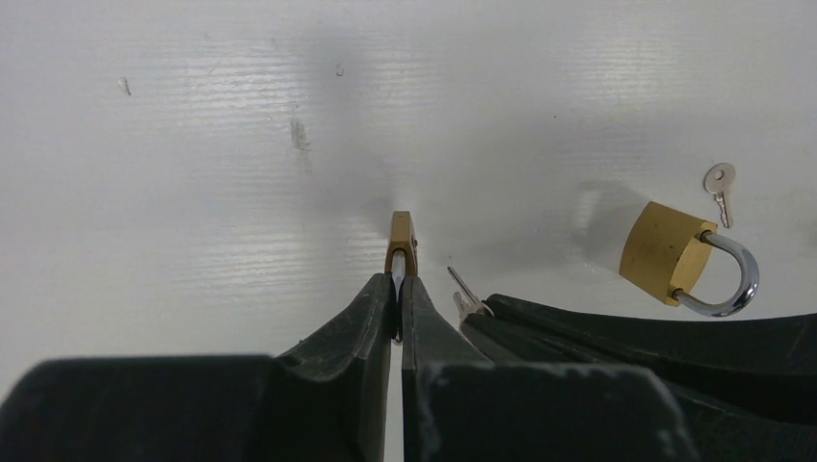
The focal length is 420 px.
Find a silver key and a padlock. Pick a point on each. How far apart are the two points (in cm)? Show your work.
Silver key: pixel (719, 178), depth ≈ 24.4 cm
Padlock: pixel (673, 238), depth ≈ 21.8 cm
Gap across the image ≈ 5.6 cm
Depth gap = 24.4 - 21.8 = 2.6 cm
Total distance = sqrt(gap across the image^2 + depth gap^2) = sqrt(5.6^2 + 2.6^2) = 6.2 cm
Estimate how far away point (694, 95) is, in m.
0.22
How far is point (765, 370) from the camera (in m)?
0.09
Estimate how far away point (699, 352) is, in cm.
10.8
